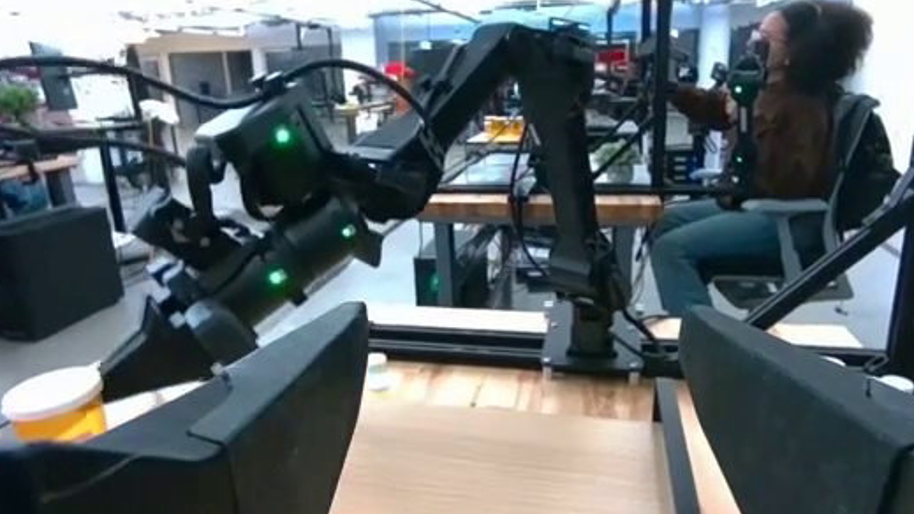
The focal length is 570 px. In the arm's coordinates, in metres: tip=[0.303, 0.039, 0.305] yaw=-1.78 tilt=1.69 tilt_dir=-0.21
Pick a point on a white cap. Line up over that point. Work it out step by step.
White cap: pixel (60, 389)
Where the gripper would land: below the image
Offset right in the image ≈ -0.250 m
Offset up in the image ≈ 0.179 m
Image right, in the arm's axes = (cos(yaw), sin(yaw)) = (cos(-1.78), sin(-1.78)) = (-0.208, -0.978)
Image up, in the arm's axes = (-sin(yaw), cos(yaw)) = (0.978, -0.208)
Move = offset right × image right + offset up × image up = -0.250 × (-0.208, -0.978) + 0.179 × (0.978, -0.208) = (0.227, 0.207) m
Target = tip + move = (0.303, 0.039) + (0.227, 0.207) = (0.530, 0.246) m
Length of the move = √(0.227² + 0.207²) = 0.307 m
Lined up before moving (within 0.02 m)? 0.307 ≥ 0.02, so no
